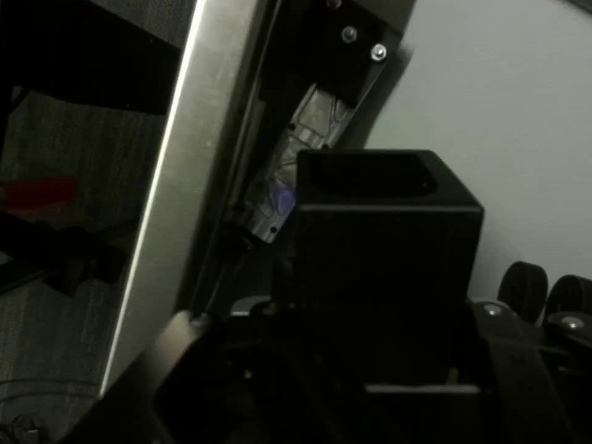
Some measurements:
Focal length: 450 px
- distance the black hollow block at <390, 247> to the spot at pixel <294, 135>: 79mm.
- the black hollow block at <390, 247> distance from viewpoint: 118mm.
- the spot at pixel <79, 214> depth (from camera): 1102mm.
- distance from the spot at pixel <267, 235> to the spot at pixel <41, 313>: 1228mm.
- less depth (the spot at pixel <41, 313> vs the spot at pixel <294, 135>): The spot at pixel <294, 135>.
